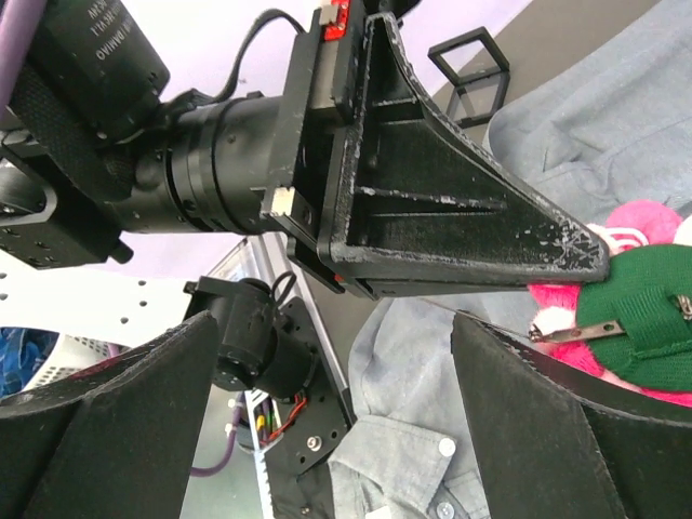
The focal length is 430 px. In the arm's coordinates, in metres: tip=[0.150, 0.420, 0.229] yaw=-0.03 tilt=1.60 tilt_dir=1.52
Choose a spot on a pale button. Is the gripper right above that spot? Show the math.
Pale button: at (448, 448)
Spot straight below the gripper: (524, 459)
Error right in the image ~ -0.051 m
Error up in the image ~ 0.017 m
Image right, in the arm's axes = (cos(yaw), sin(yaw)) = (cos(-0.03), sin(-0.03)) = (1.000, -0.030)
Image up, in the arm's axes = (-sin(yaw), cos(yaw)) = (0.030, 1.000)
Move = error right * image right + error up * image up = -0.051 * (1.000, -0.030) + 0.017 * (0.030, 1.000) = (-0.050, 0.019) m
Goal = tip + move = (0.150, 0.420) + (-0.050, 0.019) = (0.100, 0.439) m
Distance to move = sqrt((-0.050)**2 + 0.019**2) = 0.053 m
Lined up (within 0.02 m)? 0.053 >= 0.02, so no
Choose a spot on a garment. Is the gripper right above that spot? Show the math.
Garment: at (599, 140)
Spot straight below the gripper: (524, 459)
Error right in the image ~ 0.134 m
Error up in the image ~ 0.233 m
Image right, in the arm's axes = (cos(yaw), sin(yaw)) = (cos(-0.03), sin(-0.03)) = (1.000, -0.030)
Image up, in the arm's axes = (-sin(yaw), cos(yaw)) = (0.030, 1.000)
Move = error right * image right + error up * image up = 0.134 * (1.000, -0.030) + 0.233 * (0.030, 1.000) = (0.141, 0.229) m
Goal = tip + move = (0.150, 0.420) + (0.141, 0.229) = (0.291, 0.649) m
Distance to move = sqrt(0.141**2 + 0.229**2) = 0.269 m
Lined up (within 0.02 m)? 0.269 >= 0.02, so no
